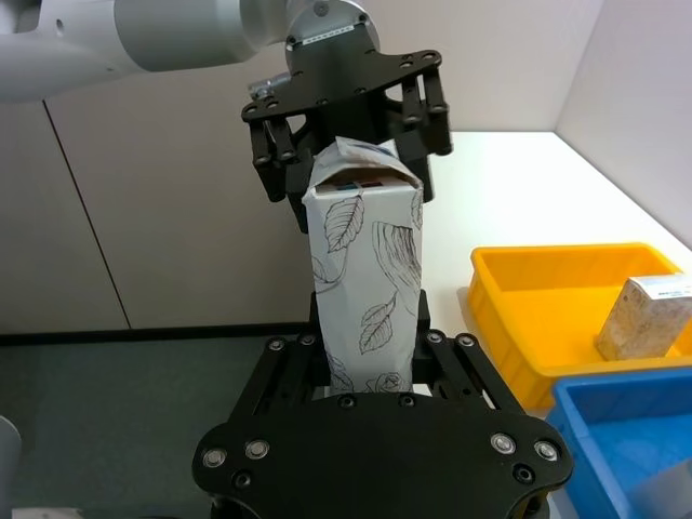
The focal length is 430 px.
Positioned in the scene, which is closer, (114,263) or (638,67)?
(638,67)

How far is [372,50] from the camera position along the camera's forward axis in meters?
0.21

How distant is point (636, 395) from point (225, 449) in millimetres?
454

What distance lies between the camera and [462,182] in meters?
0.81

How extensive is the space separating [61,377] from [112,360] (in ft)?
0.46

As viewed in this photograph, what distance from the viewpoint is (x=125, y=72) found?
388 millimetres

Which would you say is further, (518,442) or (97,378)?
(97,378)

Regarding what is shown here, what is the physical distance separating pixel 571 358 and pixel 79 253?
3.643ft

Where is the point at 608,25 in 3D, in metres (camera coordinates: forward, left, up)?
(0.796, -0.493, 0.440)

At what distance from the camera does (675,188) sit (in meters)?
0.68

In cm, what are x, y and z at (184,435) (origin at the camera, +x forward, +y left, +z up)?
(106.4, 41.2, -44.8)

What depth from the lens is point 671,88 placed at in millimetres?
663

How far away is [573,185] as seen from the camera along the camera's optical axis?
2.636 ft

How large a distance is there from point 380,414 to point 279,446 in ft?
0.10

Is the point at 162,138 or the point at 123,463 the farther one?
the point at 123,463

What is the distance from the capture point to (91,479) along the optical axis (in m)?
0.99

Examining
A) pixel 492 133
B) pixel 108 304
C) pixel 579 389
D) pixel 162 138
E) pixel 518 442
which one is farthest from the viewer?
pixel 108 304

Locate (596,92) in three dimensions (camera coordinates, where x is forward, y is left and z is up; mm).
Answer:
(837, -495, 329)

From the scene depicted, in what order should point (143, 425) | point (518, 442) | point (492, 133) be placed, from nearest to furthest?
1. point (518, 442)
2. point (492, 133)
3. point (143, 425)

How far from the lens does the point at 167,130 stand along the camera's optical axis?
880 millimetres

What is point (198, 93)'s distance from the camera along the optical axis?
0.84 metres

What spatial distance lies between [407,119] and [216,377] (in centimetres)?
115.7

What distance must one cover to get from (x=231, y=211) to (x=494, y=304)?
73.4 cm
